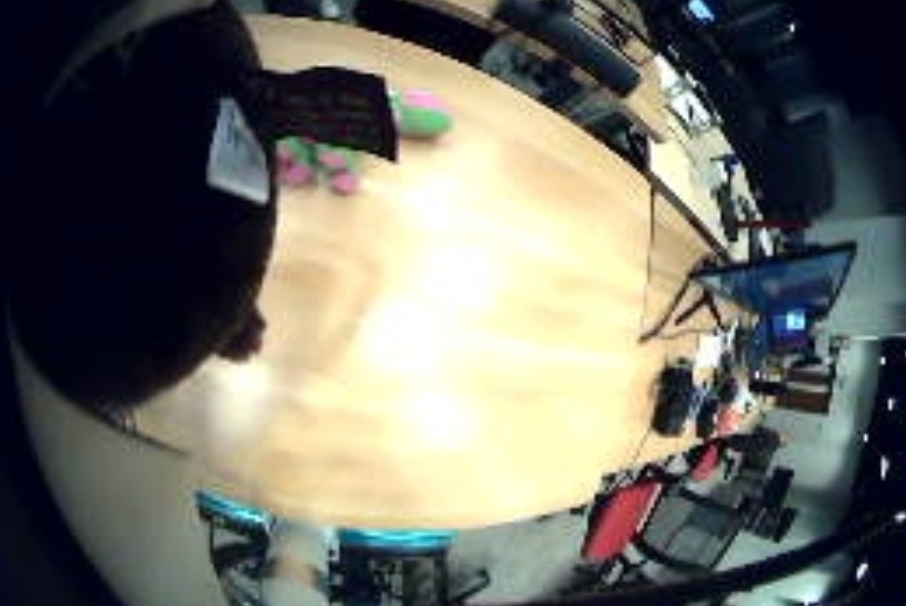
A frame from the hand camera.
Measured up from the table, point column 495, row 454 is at 0.000 m.
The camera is 0.338 m above the table.
